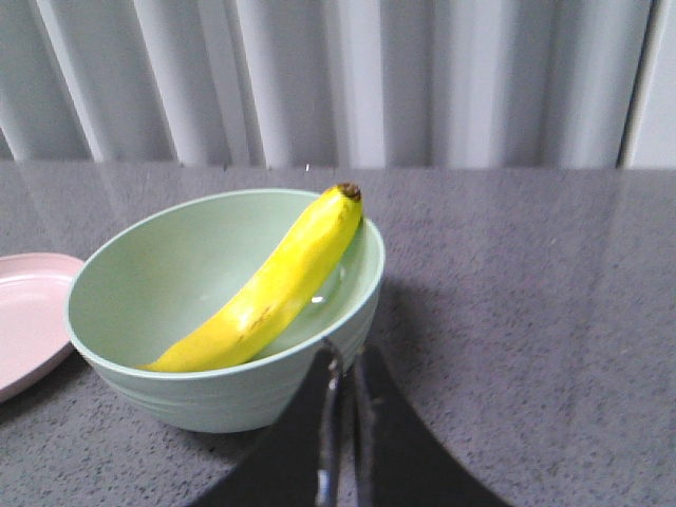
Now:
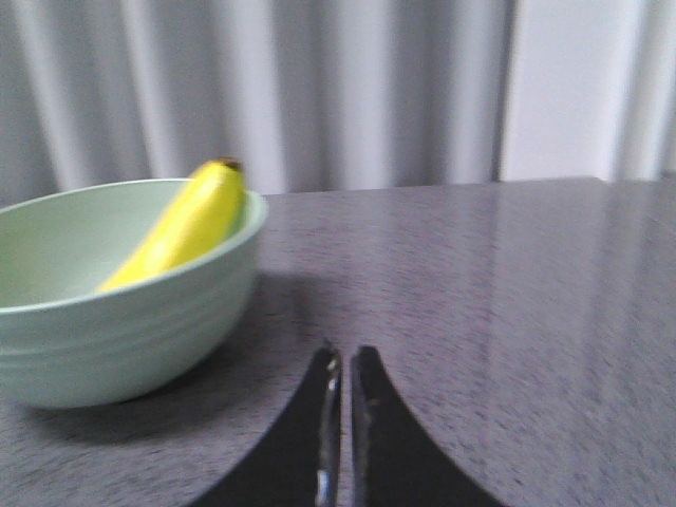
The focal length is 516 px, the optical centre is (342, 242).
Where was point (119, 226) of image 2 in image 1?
[242, 234]
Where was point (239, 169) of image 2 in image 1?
[359, 198]
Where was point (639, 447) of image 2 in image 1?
out of view
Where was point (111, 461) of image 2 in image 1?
hidden
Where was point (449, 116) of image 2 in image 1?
[573, 94]
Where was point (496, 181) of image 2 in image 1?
[620, 166]
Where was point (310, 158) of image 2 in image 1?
[414, 133]
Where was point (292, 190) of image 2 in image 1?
[394, 164]
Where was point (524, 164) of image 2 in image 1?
[653, 149]
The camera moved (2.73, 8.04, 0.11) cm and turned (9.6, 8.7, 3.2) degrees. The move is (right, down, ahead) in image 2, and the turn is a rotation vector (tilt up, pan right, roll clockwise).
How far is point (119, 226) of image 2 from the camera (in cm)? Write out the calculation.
Same point in image 1: (242, 234)
Lens distortion: small
With the camera's turn undone = (242, 234) rotated by (-9.6, -8.7, -3.2) degrees = (158, 331)
Disparity in y = 331 − 226 = 105 px
Pixels from centre = 331 − 242 = 89 px
Depth = (focal length × move down − pixels from centre × move ahead) / disparity = (516 × 8.04 − 89 × 0.11) / 105 = (4148.64 − 9.79) / 105 = 4138.85 / 105 = 39.4 cm
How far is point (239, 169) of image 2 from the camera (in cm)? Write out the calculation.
Same point in image 1: (359, 198)
Lens distortion: small
With the camera's turn undone = (359, 198) rotated by (-9.6, -8.7, -3.2) degrees = (280, 286)
Disparity in y = 286 − 169 = 117 px
Pixels from centre = 286 − 242 = 44 px
Depth = (focal length × move down − pixels from centre × move ahead) / disparity = (516 × 8.04 − 44 × 0.11) / 117 = (4148.64 − 4.84) / 117 = 4143.8 / 117 = 35.4 cm
